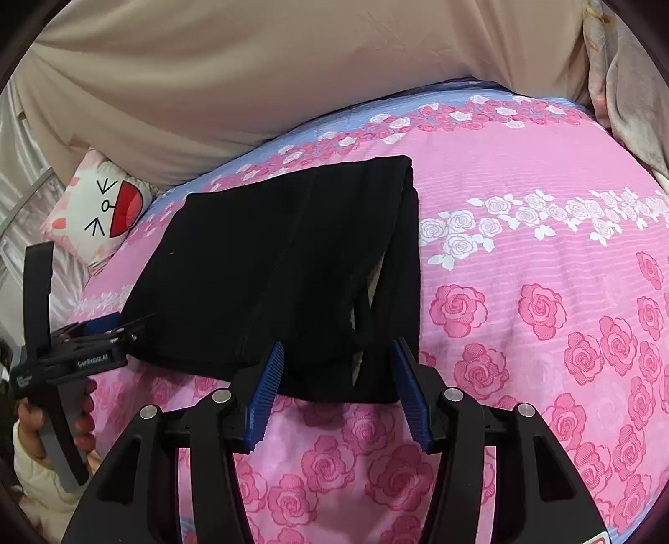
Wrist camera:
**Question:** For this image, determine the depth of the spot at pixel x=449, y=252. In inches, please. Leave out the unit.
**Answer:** 6.8

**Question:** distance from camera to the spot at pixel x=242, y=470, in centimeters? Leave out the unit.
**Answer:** 12.3

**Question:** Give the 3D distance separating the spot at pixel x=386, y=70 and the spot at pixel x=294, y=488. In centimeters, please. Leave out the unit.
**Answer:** 55.2

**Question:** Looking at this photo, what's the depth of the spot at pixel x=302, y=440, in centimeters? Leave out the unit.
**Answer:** 12.9

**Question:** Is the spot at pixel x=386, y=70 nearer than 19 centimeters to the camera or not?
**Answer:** no

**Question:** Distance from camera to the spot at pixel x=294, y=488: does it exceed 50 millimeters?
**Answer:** yes

